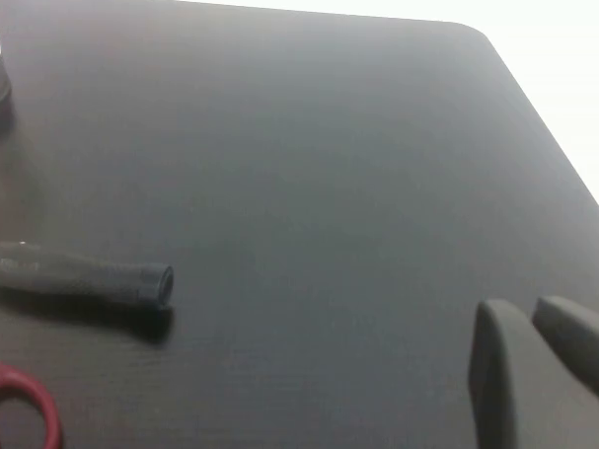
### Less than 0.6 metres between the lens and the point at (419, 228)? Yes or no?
Yes.

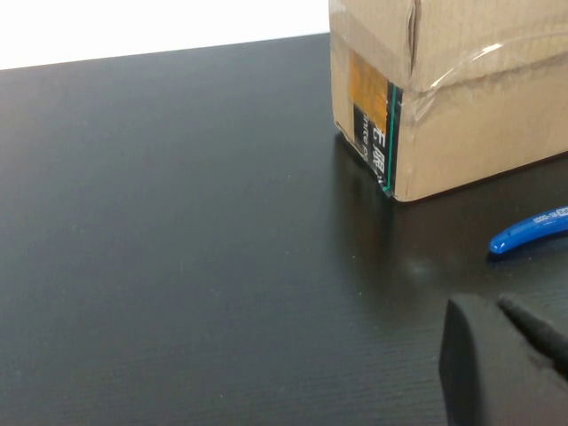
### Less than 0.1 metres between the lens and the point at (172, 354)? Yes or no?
No.

